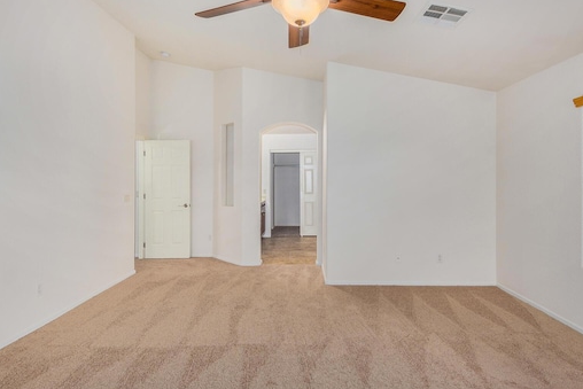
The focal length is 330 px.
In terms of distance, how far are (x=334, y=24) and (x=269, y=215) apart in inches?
212

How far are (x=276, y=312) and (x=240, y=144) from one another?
9.01 feet

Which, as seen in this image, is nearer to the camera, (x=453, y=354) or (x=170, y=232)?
(x=453, y=354)

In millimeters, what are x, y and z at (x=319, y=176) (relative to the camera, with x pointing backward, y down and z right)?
(-5832, -338, 505)

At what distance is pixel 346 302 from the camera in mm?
3666

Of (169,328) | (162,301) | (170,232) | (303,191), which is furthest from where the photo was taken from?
(303,191)

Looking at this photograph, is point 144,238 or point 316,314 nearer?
point 316,314

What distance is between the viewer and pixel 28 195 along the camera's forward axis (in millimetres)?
2853

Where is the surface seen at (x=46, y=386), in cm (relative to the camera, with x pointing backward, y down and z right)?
(-214, 124, -158)

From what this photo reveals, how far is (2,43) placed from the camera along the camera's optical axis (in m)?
2.57

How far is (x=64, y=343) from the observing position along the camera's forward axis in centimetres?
270

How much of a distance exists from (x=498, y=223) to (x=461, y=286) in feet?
3.06

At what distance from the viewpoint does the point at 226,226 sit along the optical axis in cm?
543

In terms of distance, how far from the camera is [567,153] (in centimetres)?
304

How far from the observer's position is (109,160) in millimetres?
4032

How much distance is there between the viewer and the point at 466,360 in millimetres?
2475

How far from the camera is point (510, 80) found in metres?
3.70

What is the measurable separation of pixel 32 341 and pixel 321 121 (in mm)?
4316

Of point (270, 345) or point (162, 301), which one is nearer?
point (270, 345)

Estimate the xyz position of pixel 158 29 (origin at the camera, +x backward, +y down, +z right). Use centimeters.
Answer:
(-408, -211, -168)

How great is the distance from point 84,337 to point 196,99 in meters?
4.04

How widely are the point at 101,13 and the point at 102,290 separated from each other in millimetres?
3261

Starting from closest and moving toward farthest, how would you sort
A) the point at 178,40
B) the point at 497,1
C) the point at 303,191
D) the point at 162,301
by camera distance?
the point at 497,1 < the point at 162,301 < the point at 178,40 < the point at 303,191
